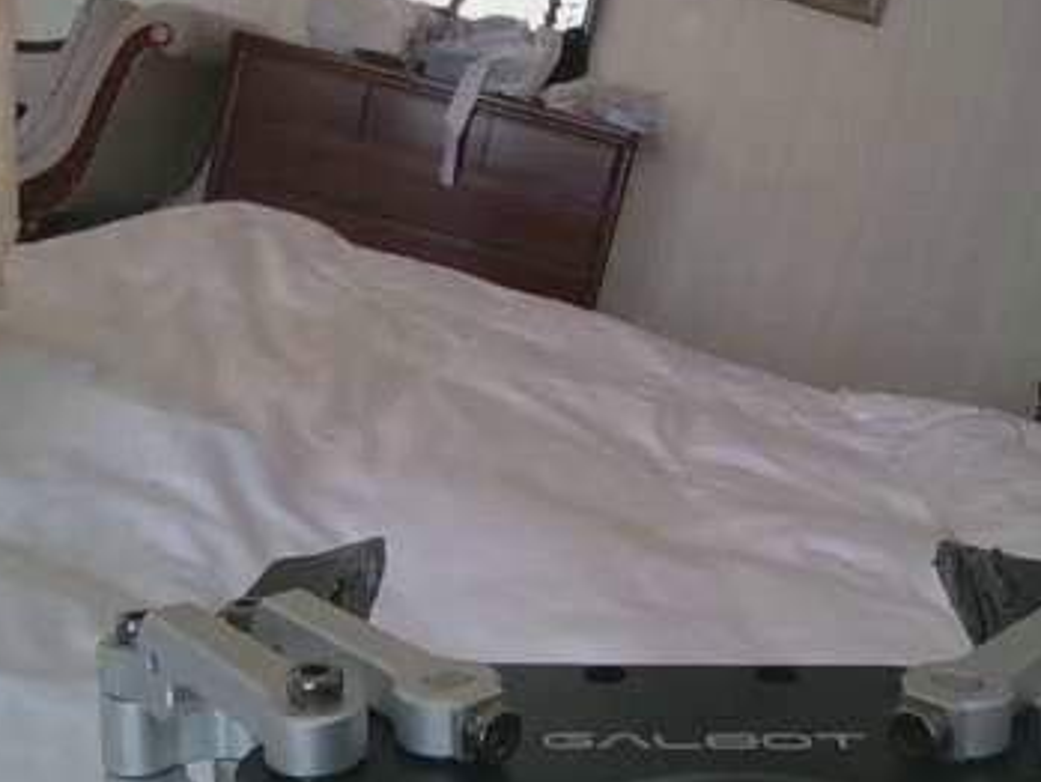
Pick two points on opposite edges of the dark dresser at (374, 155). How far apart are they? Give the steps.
Real size ≈ 114.7 cm
Opposite edges: (224, 116), (616, 220)
Apparent size = √((616 - 224)² + (220 - 116)²) = 406 px
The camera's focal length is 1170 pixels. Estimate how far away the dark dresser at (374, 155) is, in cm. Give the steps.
Distance from the camera = focal length · real size / apparent size = 1170 · 114.7 / 406 = 330.5 cm
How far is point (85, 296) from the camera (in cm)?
112.8
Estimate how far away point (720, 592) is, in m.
0.818
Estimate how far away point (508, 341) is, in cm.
147.5
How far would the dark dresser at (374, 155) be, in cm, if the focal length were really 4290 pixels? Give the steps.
Distance from the camera = focal length · real size / apparent size = 4290 · 114.7 / 406 = 1212.0 cm
